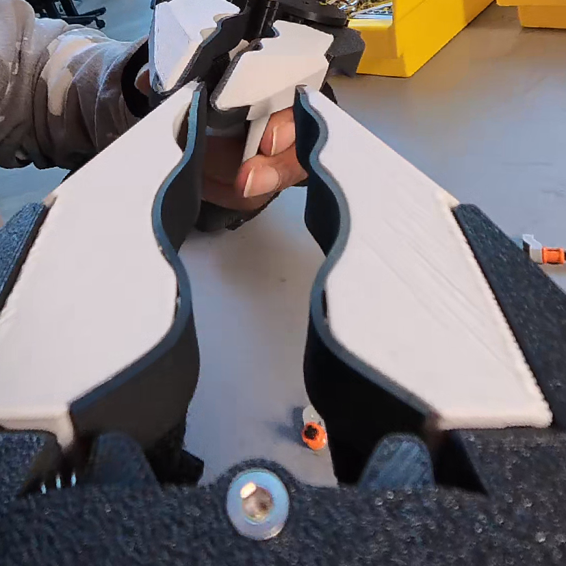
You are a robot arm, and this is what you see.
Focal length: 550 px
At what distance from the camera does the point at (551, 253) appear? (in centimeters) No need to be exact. Looks like 24 centimeters.
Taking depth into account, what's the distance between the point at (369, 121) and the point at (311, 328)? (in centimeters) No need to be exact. The distance is about 32 centimeters.
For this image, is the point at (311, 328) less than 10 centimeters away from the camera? yes
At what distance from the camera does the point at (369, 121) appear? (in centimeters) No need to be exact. Close to 37 centimeters.
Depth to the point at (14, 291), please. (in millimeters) Maybe 79 millimeters.
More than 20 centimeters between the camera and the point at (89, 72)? yes
